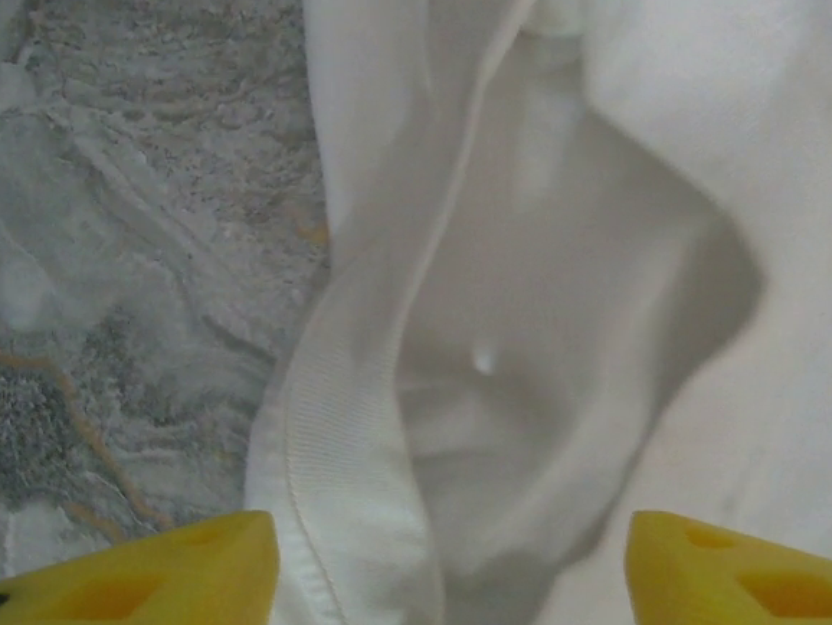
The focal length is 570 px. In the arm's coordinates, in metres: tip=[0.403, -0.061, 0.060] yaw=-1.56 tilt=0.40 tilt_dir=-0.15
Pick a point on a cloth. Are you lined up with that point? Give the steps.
Cloth: at (606, 301)
Going straight down, the gripper lands at: (439, 472)
Offset right in the picture: about 0.038 m
Offset up in the picture: about 0.040 m
Picture right, in the arm's axes = (cos(yaw), sin(yaw)) = (cos(-1.56), sin(-1.56)) = (0.011, -1.000)
Picture up, in the arm's axes = (-sin(yaw), cos(yaw)) = (1.000, 0.011)
Move = offset right * picture right + offset up * picture up = 0.038 * (0.011, -1.000) + 0.040 * (1.000, 0.011) = (0.040, -0.038) m
New position = tip + move = (0.403, -0.061) + (0.040, -0.038) = (0.443, -0.099) m
Length of the move = sqrt(0.040^2 + (-0.038)^2) = 0.055 m
Lined up (within 0.02 m)? 0.055 >= 0.02, so no
